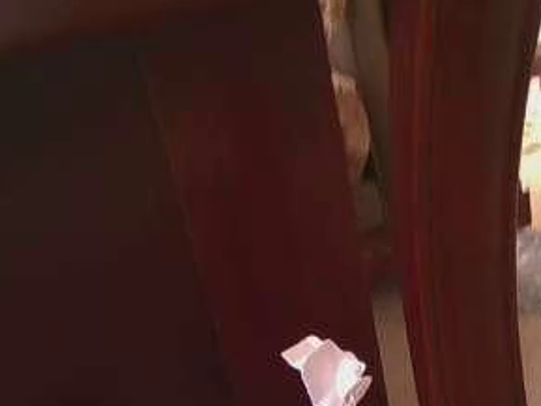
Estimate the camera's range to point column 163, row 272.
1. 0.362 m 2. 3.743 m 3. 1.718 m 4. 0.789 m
4.

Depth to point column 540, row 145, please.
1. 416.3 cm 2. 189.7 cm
2.

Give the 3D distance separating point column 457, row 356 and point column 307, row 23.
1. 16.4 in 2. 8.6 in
1.

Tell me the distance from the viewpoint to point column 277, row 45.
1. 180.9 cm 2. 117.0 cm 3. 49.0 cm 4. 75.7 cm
4.

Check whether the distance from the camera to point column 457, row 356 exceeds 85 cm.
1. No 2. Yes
1.

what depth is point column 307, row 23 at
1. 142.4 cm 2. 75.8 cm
2.

